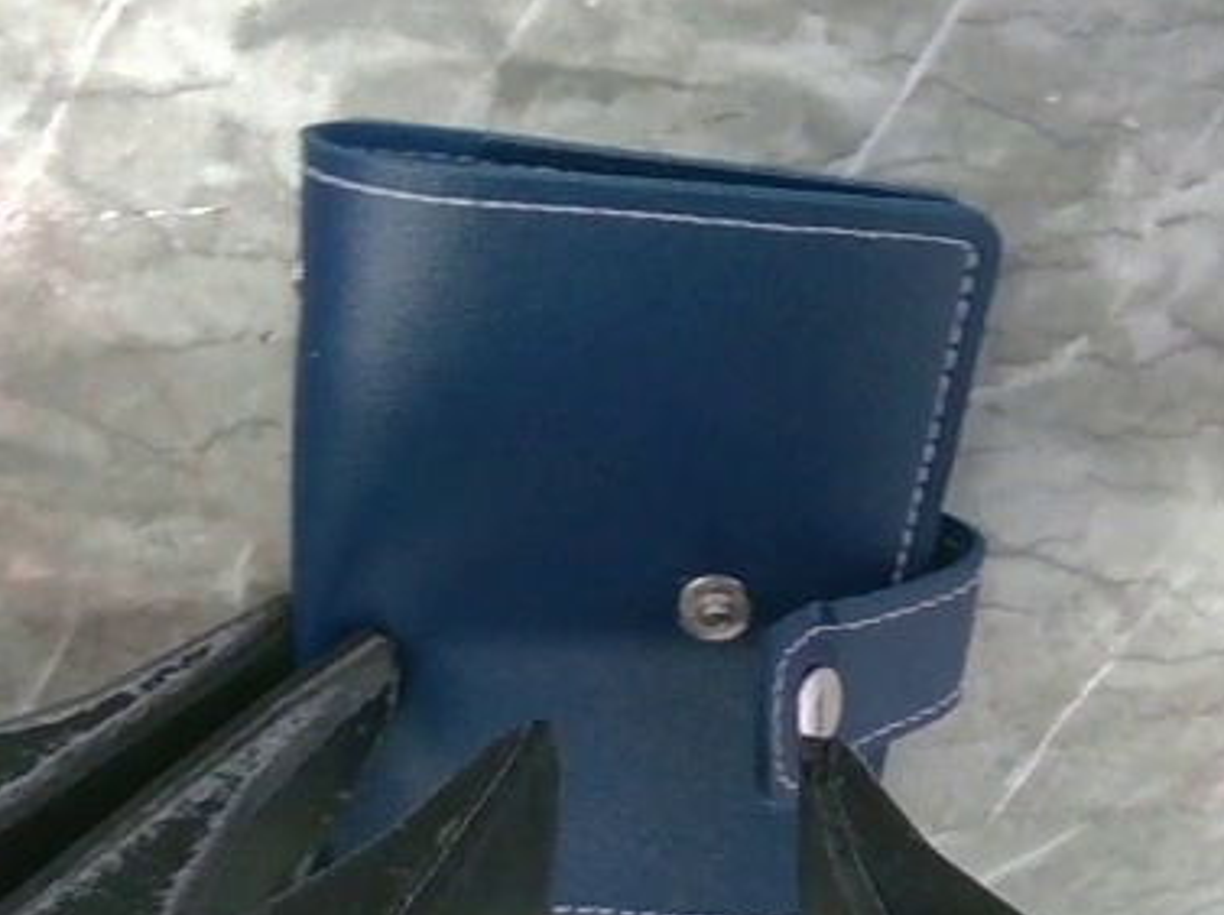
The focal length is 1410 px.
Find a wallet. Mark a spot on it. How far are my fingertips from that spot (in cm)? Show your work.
Where the fingertips would meet: pixel (669, 761), depth ≈ 14.9 cm
Wallet: pixel (634, 345), depth ≈ 15.4 cm
Forward = object depth - fingertip depth = 15.4 - 14.9 = 0.5 cm
Right of the fingertips ≈ -0.4 cm
Down from the fingertips ≈ -4.5 cm
Total distance = sqrt(forward^2 + right^2 + down^2) = sqrt(0.5^2 + (-0.4)^2 + (-4.5)^2) = 4.5 cm
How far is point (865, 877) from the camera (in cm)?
10.0
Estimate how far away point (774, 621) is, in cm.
17.4
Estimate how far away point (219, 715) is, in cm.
16.4
